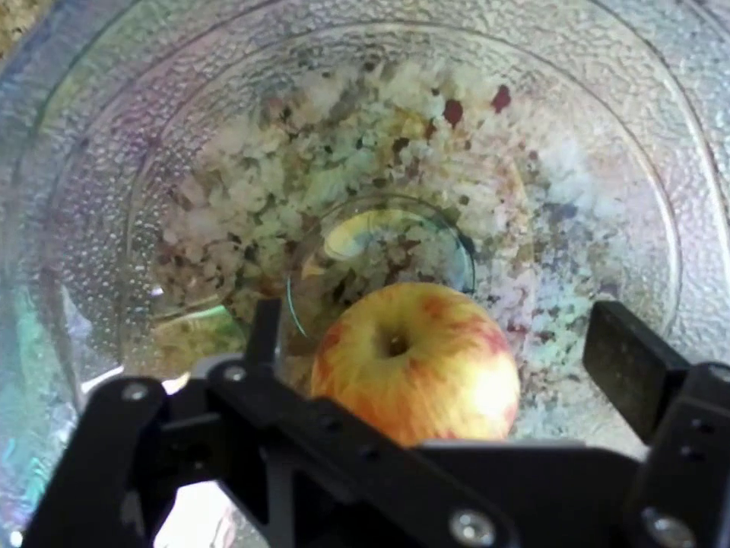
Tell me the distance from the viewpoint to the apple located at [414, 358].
0.211 metres.
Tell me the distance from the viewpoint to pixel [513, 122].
0.250 metres.
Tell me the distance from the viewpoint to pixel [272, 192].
0.249 metres.
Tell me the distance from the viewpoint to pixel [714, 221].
0.218 metres.
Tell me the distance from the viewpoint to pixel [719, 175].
0.208 metres.
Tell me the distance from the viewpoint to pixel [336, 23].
0.229 metres.
